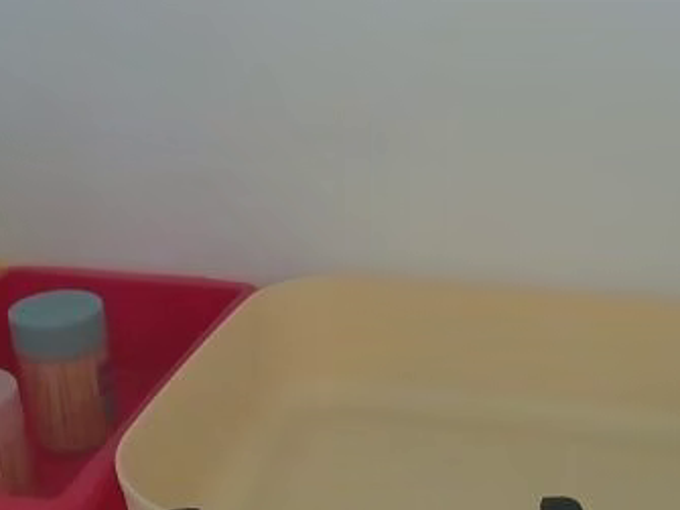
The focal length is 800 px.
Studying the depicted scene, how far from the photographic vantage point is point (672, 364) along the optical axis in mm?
466

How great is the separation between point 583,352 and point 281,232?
207 millimetres

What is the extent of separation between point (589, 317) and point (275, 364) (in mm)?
190

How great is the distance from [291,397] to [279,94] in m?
0.186

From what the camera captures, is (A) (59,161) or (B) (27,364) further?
(A) (59,161)

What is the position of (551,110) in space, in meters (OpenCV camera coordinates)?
(0.119, -0.080, 0.462)

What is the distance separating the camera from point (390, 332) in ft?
1.626

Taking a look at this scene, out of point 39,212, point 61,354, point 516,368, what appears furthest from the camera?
point 39,212

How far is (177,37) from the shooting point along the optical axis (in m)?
0.504

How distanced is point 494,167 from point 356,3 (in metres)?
0.123

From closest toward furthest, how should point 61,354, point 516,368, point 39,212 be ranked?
point 61,354
point 516,368
point 39,212

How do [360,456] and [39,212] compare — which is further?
[39,212]

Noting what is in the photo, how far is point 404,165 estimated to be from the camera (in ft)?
1.626

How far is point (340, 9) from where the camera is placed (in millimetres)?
473

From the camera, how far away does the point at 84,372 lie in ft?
1.394

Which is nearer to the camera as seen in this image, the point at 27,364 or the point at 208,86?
the point at 27,364

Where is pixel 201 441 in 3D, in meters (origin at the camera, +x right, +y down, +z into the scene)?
(-0.070, 0.095, 0.399)

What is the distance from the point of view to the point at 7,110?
55.1cm

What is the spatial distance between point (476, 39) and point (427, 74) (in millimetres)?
33

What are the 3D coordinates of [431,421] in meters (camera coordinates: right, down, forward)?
(0.055, 0.101, 0.477)

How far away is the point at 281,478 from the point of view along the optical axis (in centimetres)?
42.8

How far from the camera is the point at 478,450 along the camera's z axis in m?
0.454

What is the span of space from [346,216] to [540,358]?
0.151m
